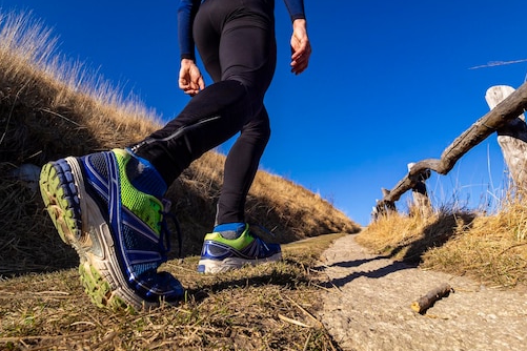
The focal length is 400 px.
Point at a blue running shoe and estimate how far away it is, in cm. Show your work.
Position in the image: (113, 227)
Edges: (79, 158), (150, 305)
Span in pixels = sqrt((150 - 79)^2 + (305 - 158)^2) = 163 px
True span ≈ 25.8 cm
Distance from the camera = focal length * true span / span in pixels = 400 * 25.8 / 163 = 63.3 cm
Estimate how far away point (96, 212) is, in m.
0.63
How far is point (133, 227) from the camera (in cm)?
65.6
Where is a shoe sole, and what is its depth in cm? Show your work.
Position in the image: (86, 235)
Edges: (49, 162), (122, 308)
Span in pixels = sqrt((122 - 49)^2 + (308 - 162)^2) = 163 px
True span ≈ 25.2 cm
Distance from the camera = focal length * true span / span in pixels = 400 * 25.2 / 163 = 61.8 cm
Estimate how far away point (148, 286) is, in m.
0.65
